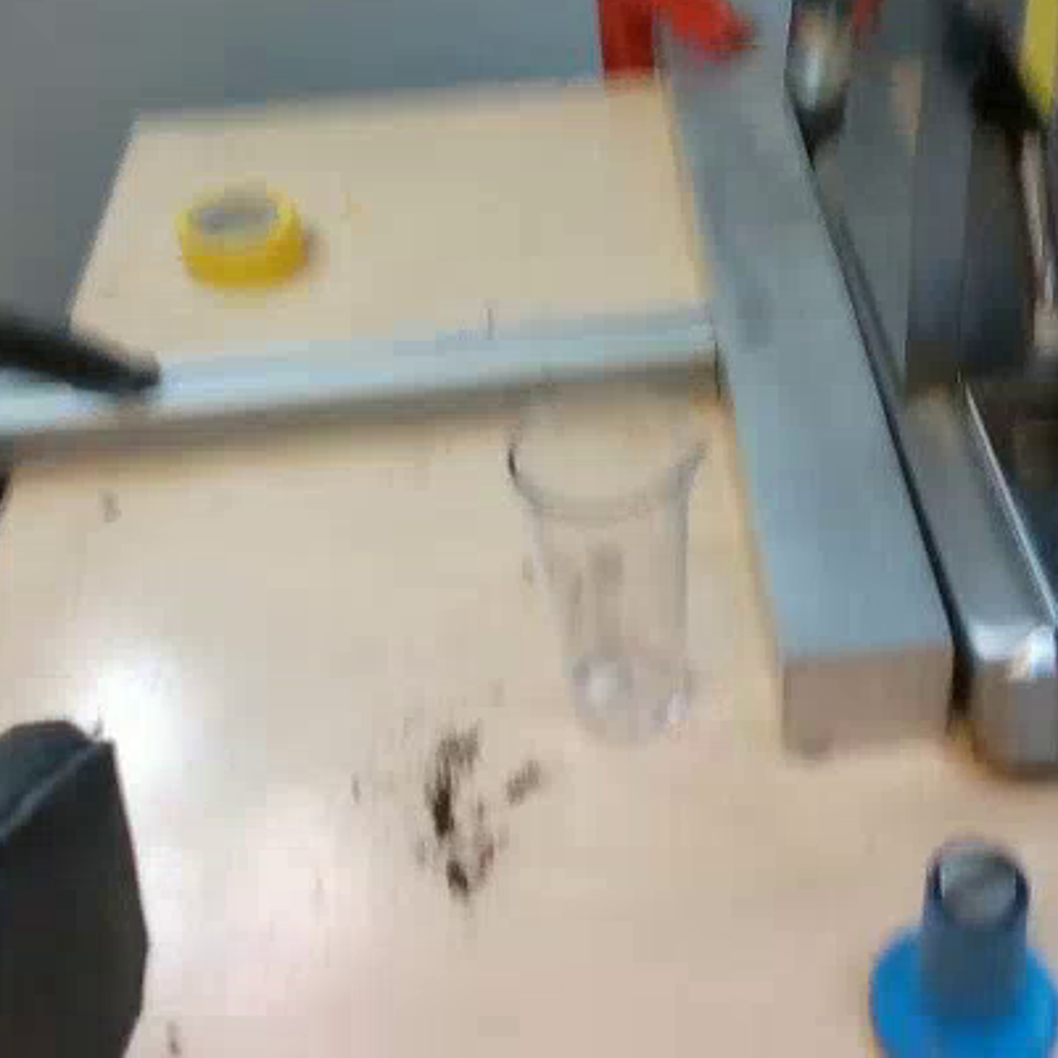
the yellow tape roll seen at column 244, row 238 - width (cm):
5.6
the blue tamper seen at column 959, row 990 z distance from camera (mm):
400
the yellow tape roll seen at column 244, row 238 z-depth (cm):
71.9
